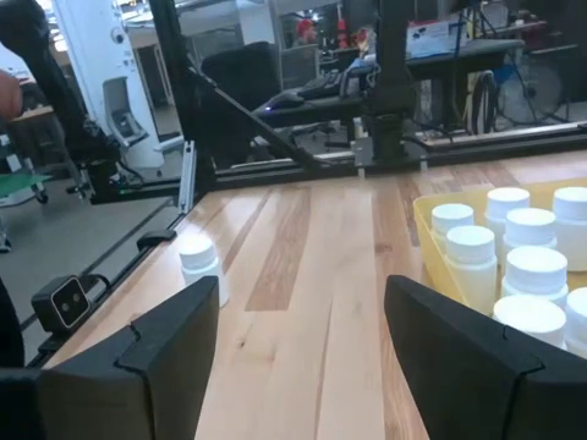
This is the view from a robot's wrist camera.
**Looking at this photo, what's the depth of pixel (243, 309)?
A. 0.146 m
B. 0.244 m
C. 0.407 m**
C

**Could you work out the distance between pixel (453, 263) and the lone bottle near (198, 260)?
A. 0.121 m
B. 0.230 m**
B

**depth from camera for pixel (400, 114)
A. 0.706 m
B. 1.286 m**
A

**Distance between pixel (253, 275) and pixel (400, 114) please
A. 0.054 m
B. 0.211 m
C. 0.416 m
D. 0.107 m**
C

